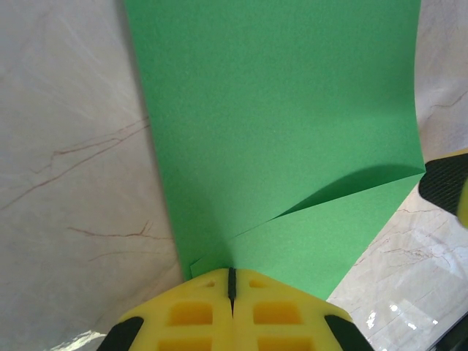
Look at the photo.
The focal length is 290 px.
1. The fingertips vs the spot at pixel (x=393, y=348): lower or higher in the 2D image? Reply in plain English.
In the 2D image, the fingertips appear higher than the spot at pixel (x=393, y=348).
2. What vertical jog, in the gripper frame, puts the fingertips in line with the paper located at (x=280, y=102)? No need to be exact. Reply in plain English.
The end-effector-frame vertical offset from the gripper line to the paper located at (x=280, y=102) comes out to 6 centimeters up.
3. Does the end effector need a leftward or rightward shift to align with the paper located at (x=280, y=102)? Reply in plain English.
The lateral correction needed for the paper located at (x=280, y=102) is to the right.
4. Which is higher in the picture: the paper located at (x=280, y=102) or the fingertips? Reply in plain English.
The paper located at (x=280, y=102) is higher in the picture.
